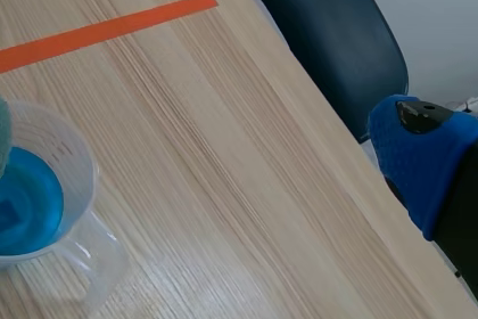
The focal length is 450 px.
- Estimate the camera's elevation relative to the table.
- 34.6 centimeters
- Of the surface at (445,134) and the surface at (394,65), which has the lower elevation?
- The surface at (394,65)
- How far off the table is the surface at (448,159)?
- 30.2 centimeters
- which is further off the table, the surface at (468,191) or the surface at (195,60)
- The surface at (468,191)
